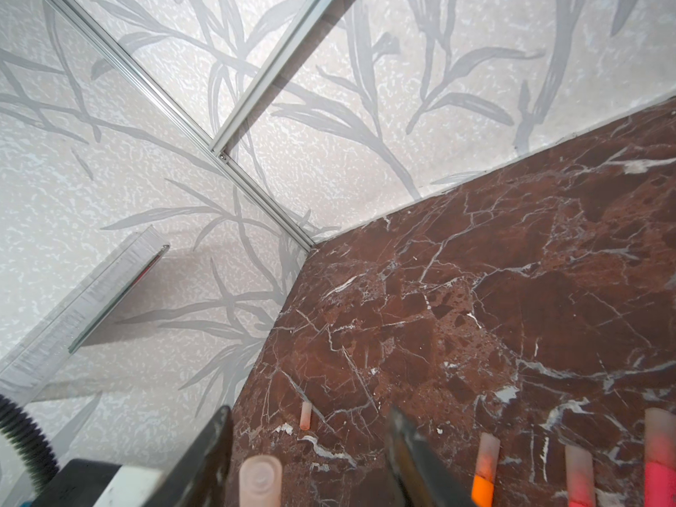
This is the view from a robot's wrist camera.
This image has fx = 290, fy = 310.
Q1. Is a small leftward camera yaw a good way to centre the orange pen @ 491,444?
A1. no

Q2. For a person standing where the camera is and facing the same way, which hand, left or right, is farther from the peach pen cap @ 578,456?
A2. left

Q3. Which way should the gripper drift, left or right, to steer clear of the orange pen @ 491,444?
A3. left

